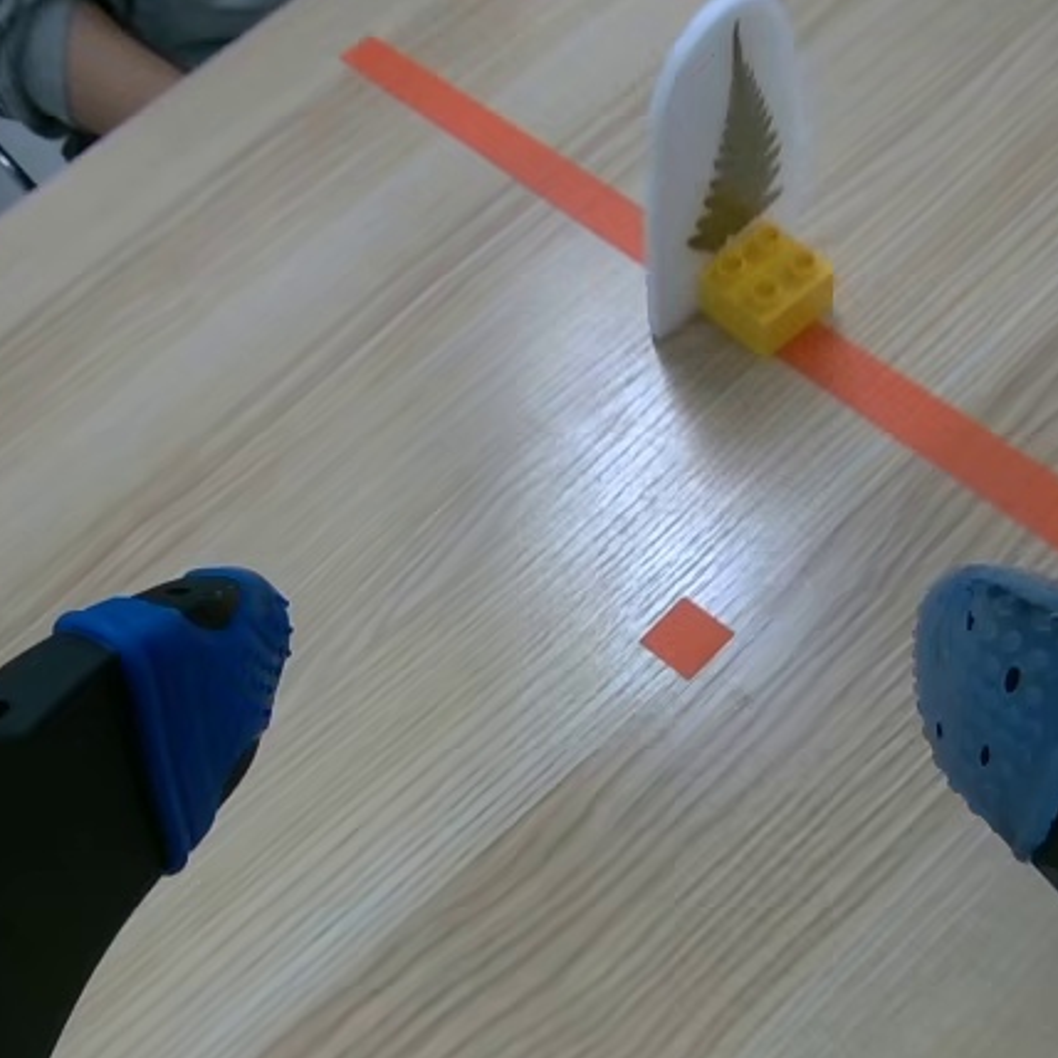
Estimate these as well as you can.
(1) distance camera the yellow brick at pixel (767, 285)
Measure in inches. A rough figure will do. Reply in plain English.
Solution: The range from the camera to the yellow brick at pixel (767, 285) is 12 in.
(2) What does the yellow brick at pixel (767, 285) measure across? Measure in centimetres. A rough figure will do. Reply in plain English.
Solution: The span of the yellow brick at pixel (767, 285) from edge to edge is 4 cm.
